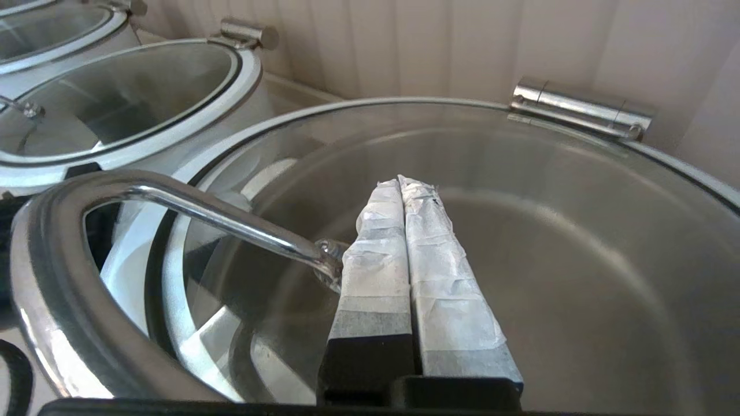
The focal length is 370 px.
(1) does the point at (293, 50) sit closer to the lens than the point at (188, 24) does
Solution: Yes
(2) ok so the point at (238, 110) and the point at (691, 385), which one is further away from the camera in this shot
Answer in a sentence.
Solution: Of the point at (238, 110) and the point at (691, 385), the one farther from the camera is the point at (238, 110).
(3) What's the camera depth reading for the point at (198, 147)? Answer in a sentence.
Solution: The distance between the lens and the point at (198, 147) is 392 mm.
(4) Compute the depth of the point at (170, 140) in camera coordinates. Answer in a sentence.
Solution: The point at (170, 140) has a depth from the camera of 378 mm.
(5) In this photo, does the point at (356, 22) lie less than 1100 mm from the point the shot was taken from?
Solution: Yes
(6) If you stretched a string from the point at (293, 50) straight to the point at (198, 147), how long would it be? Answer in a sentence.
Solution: The estimated distance from the point at (198, 147) to the point at (293, 50) is 329 mm.
